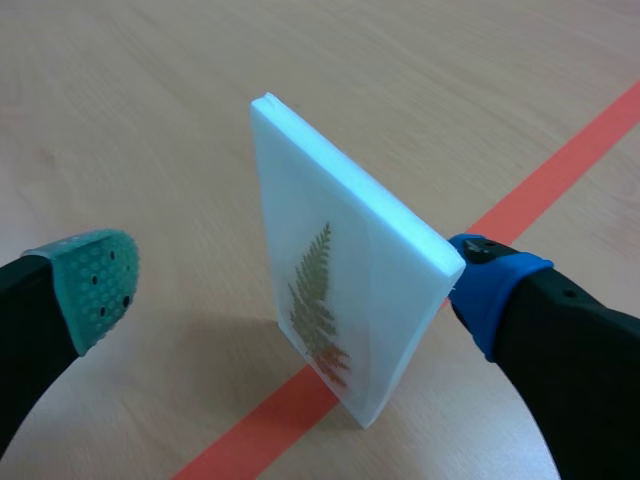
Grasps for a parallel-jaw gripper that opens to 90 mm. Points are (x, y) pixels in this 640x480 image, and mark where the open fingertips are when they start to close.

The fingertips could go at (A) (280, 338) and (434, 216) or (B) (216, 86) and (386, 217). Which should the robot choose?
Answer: A

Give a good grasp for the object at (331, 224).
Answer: [[235, 167], [497, 383]]

